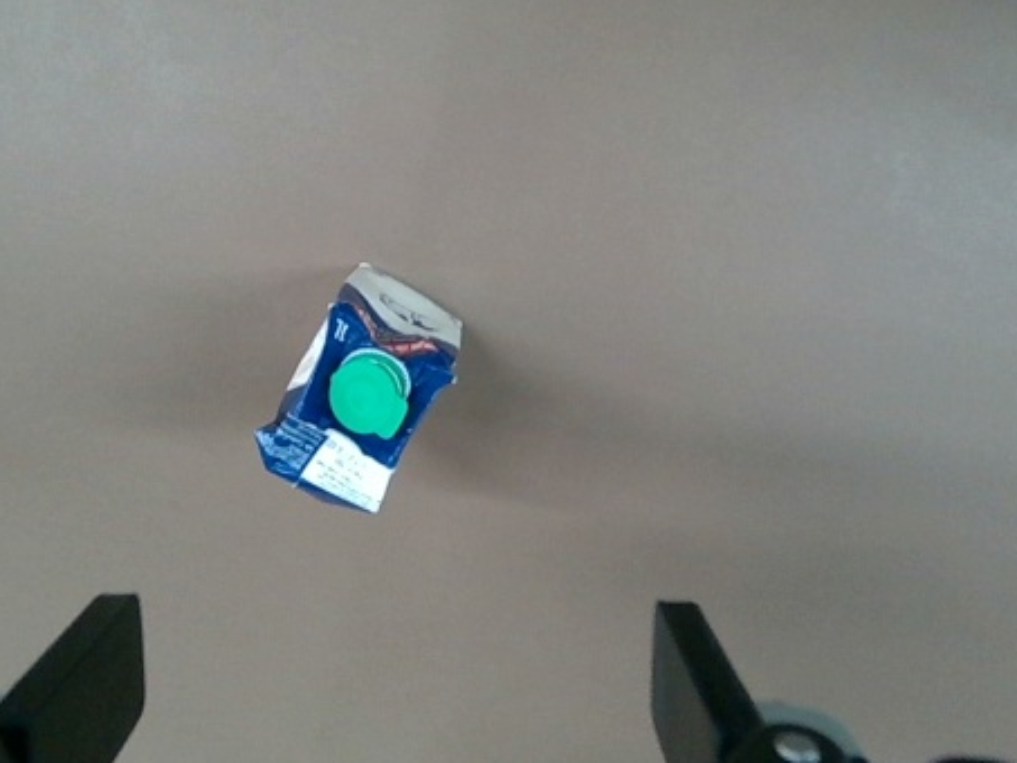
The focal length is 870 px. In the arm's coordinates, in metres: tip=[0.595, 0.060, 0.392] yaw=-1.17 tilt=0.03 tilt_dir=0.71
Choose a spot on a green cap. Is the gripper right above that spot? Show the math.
Green cap: pixel (371, 387)
Going straight down, the gripper lands at: (447, 348)
Error right in the picture ≈ -0.027 m
Error up in the picture ≈ 0.010 m (measured in the arm's xy plane; from this camera angle, the point appears below the landing spot)
Picture right, in the arm's axes = (cos(yaw), sin(yaw)) = (cos(-1.17), sin(-1.17)) = (0.390, -0.921)
Picture up, in the arm's axes = (-sin(yaw), cos(yaw)) = (0.921, 0.390)
Move = error right · picture right + error up · picture up = -0.027 · (0.390, -0.921) + 0.010 · (0.921, 0.390) = (-0.001, 0.029) m
Goal = tip + move = (0.595, 0.060) + (-0.001, 0.029) = (0.594, 0.089) m
Distance to move = √((-0.001)² + 0.029²) = 0.029 m
Lined up (within 0.02 m)? 0.029 ≥ 0.02, so no
